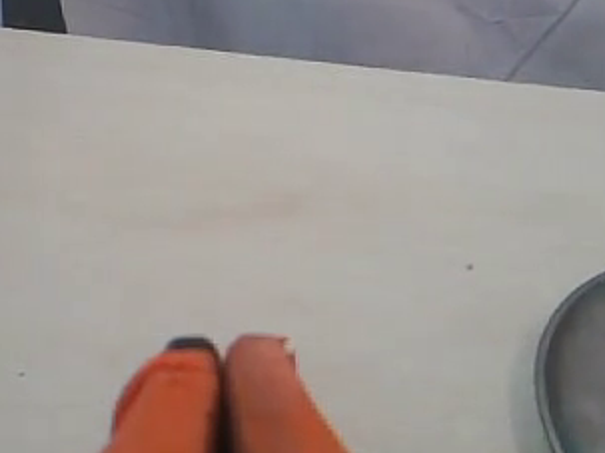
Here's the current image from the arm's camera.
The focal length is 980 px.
Length of the straight line joining the surface at (32, 64) and the surface at (28, 102)? Report lengths in millimeters. Roughly is fine.
60 mm

How far away does the surface at (30, 64) sit from the point where this was shot? Report lengths in millimeters. Roughly is fine.
649 mm

Which is at a greater distance from the camera, the surface at (28, 102) or the surface at (174, 304)?
the surface at (28, 102)

How far into the scene is the surface at (186, 18), counting from the camera? Report lengths in millimeters. Roughly is fine.
863 mm

whether the surface at (368, 280) is farther from the viewer than the surface at (276, 90)
Write 1 for yes and 0 for no.
0

Please report the distance between the lens and the surface at (32, 64). Report lengths in millimeters. Roughly is fine.
649 mm

